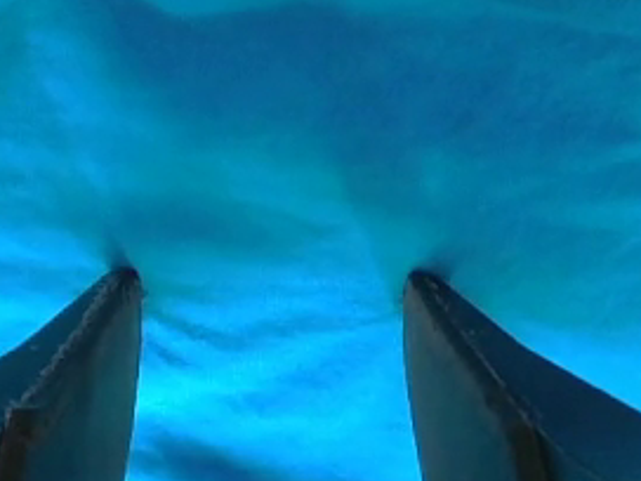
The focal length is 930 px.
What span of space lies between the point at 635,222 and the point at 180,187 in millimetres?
67

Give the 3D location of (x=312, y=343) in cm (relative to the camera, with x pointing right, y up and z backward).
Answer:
(-0.2, -1.7, -15.5)

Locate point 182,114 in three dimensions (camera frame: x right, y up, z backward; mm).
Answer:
(-19, 17, -124)

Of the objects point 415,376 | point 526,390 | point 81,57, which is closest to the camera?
point 526,390

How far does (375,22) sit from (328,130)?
1.7 cm

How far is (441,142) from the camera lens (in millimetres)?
130

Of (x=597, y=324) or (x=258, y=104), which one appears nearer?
(x=258, y=104)

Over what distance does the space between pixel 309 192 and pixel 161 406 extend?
5.3 cm

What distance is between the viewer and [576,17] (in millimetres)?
115

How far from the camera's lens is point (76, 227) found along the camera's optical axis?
0.450 feet

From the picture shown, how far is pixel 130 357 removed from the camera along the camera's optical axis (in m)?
0.136

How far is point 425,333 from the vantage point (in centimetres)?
13.1

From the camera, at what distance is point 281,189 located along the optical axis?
0.437ft

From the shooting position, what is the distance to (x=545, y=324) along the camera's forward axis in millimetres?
150

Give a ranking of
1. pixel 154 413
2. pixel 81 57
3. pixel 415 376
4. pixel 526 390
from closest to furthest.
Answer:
pixel 526 390
pixel 81 57
pixel 415 376
pixel 154 413

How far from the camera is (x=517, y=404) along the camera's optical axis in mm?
93

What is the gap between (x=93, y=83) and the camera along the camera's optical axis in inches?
4.78

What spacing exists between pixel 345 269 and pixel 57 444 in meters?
0.061

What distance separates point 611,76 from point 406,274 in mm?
43

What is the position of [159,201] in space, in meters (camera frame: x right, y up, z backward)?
(-0.024, 0.006, -0.135)

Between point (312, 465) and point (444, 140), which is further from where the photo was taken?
point (312, 465)

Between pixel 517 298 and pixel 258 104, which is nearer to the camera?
pixel 258 104
